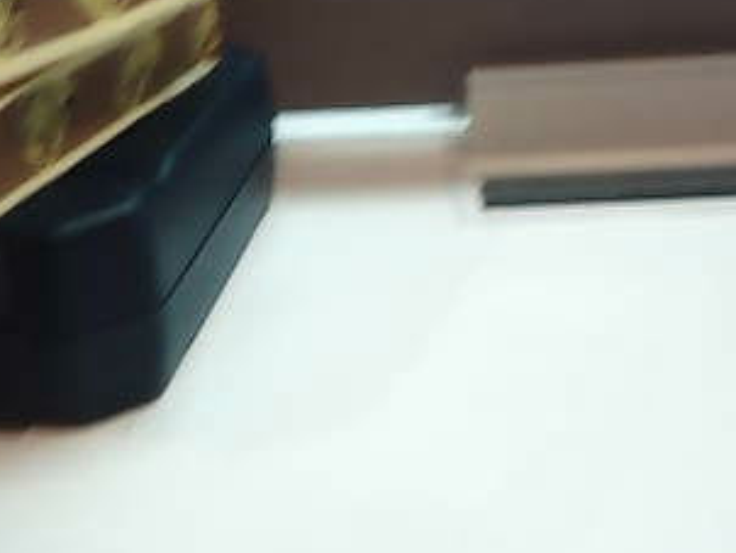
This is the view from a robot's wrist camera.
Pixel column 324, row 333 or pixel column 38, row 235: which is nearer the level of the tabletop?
pixel column 324, row 333
